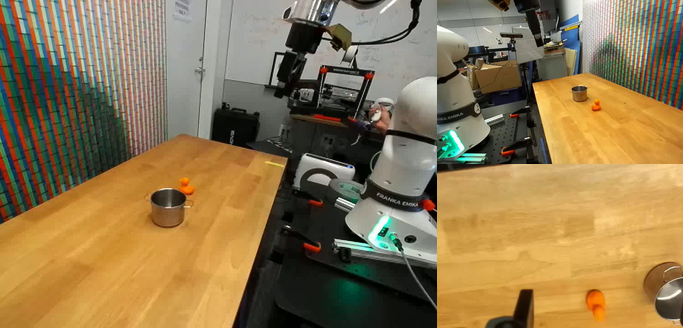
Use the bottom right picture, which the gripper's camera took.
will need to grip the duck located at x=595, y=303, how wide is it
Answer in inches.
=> It measures about 1.5 in.
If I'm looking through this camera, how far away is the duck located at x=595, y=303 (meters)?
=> I'd say 0.555 m.
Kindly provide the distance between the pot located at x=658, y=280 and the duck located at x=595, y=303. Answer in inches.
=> ~5.0 in
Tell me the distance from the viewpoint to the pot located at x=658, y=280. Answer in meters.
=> The pot located at x=658, y=280 sits about 0.531 m away.
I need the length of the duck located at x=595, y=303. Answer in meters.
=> I'd guess 0.060 m.
